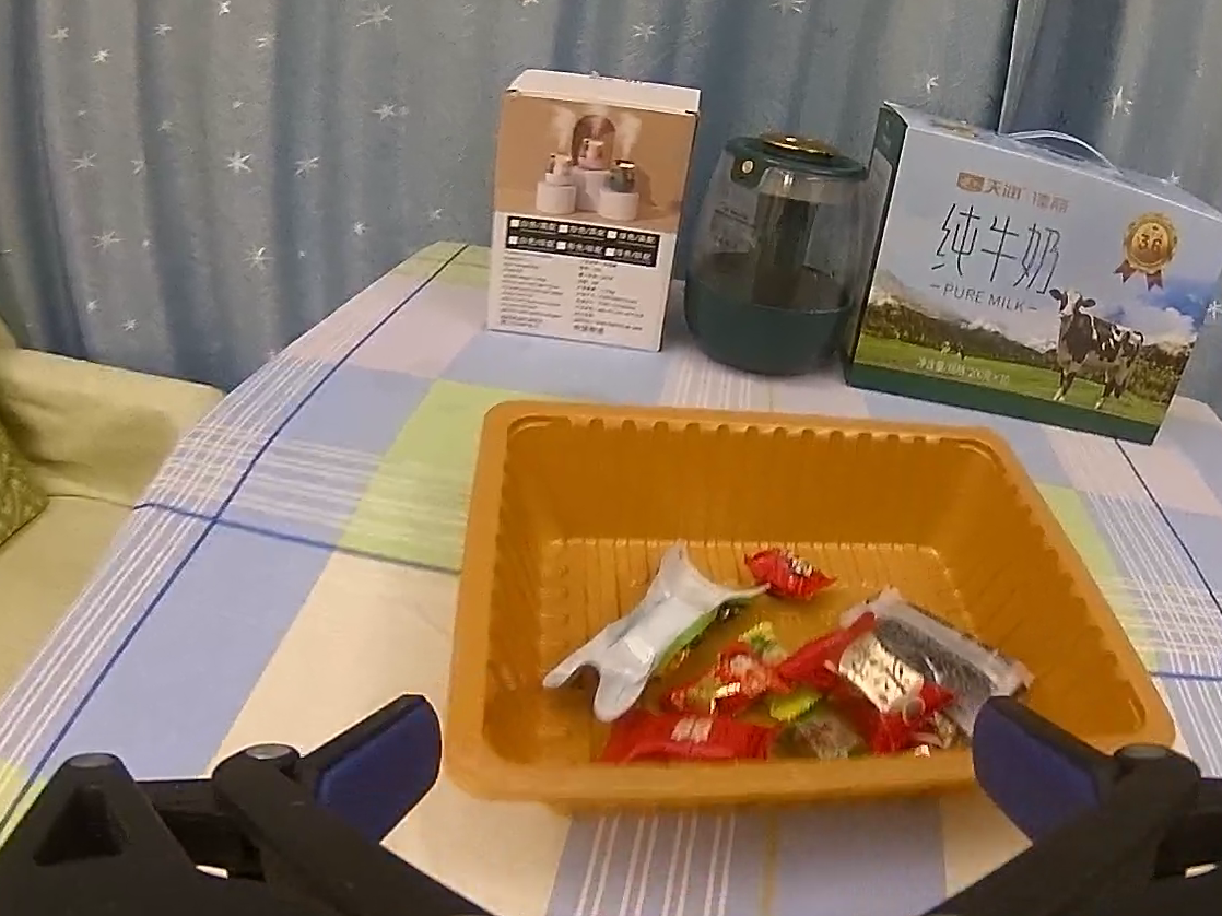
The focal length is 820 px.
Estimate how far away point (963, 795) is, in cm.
32.1
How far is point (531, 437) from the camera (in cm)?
38.1
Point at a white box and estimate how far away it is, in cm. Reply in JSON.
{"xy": [585, 213], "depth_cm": 54.1}
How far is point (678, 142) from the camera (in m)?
0.513
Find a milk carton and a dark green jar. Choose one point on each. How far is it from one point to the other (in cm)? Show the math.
Milk carton: at (1042, 257), depth ≈ 53.6 cm
Dark green jar: at (776, 257), depth ≈ 54.6 cm
Gap in the image plane ≈ 19.4 cm
Depth gap = 54.6 − 53.6 = 1.0 cm
Total distance = √(gap in the image plane² + depth gap²) = √(19.4² + 1.0²) = 19.4 cm
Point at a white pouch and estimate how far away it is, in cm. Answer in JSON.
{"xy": [659, 629], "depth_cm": 33.9}
